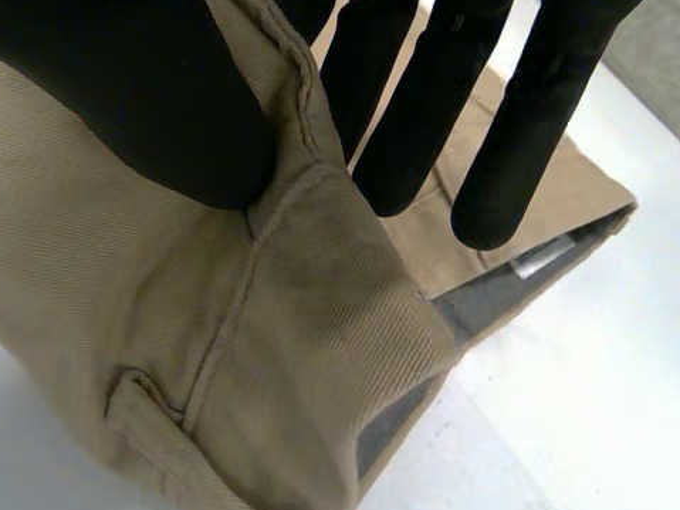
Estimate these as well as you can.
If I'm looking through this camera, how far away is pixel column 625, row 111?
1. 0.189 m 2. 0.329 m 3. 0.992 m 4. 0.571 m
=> 4. 0.571 m
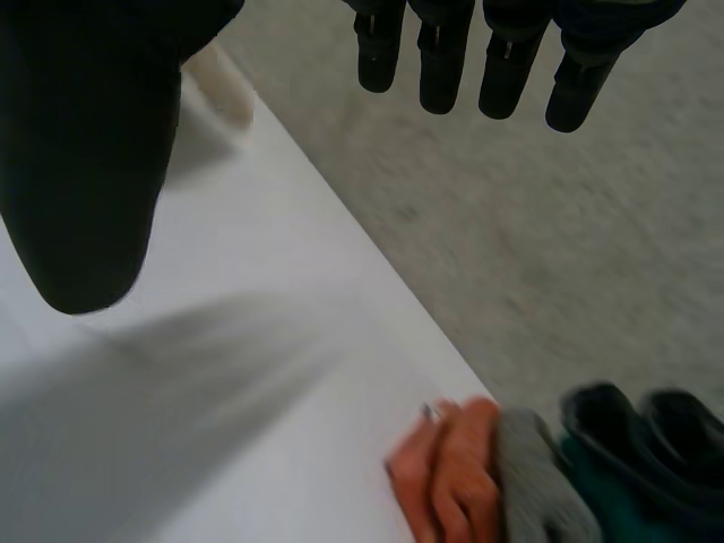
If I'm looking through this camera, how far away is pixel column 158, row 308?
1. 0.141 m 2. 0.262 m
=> 2. 0.262 m
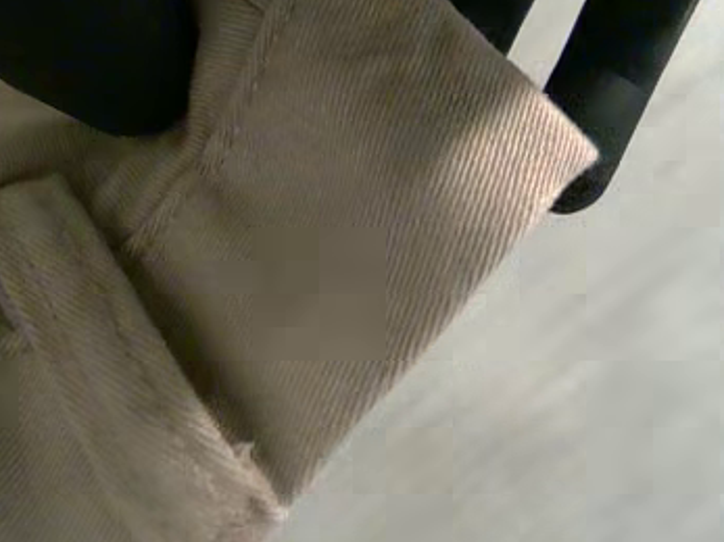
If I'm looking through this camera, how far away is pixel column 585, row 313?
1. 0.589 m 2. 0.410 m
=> 1. 0.589 m
